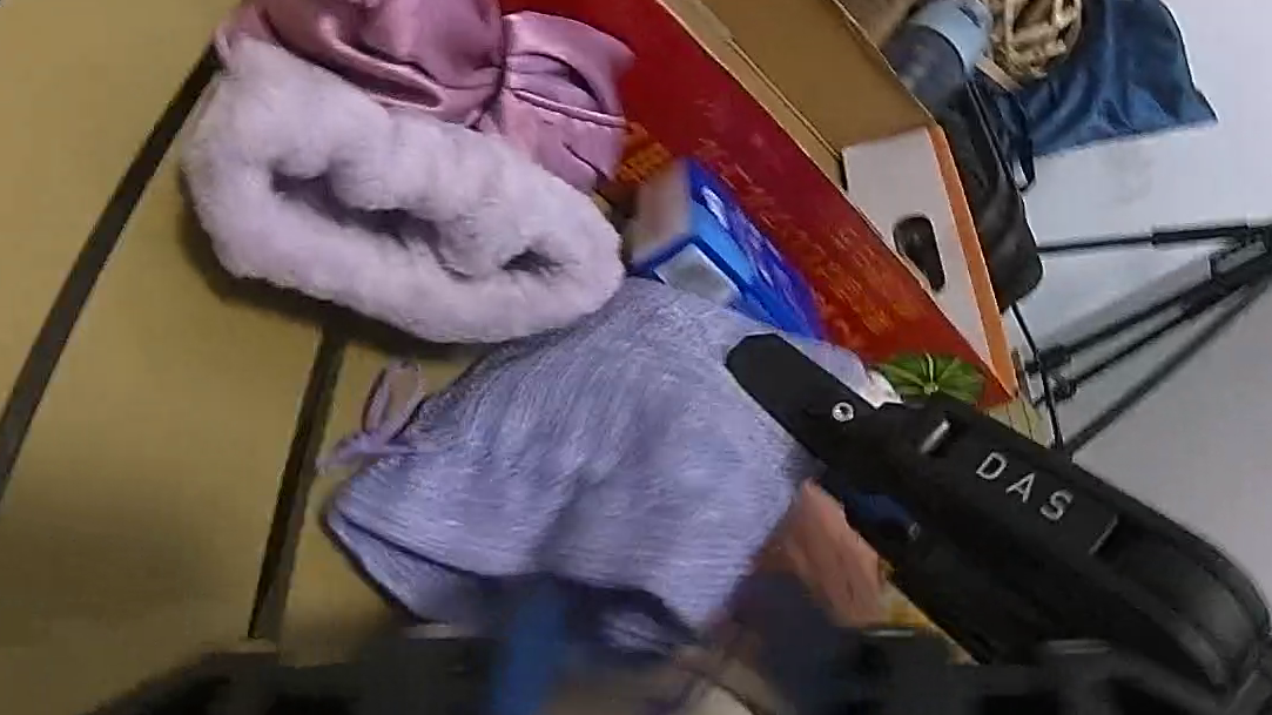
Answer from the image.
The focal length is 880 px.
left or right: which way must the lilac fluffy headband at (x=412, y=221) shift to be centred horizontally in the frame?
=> Right.
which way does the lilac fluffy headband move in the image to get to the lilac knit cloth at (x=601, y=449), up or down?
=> Down.
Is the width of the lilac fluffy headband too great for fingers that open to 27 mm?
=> Yep.
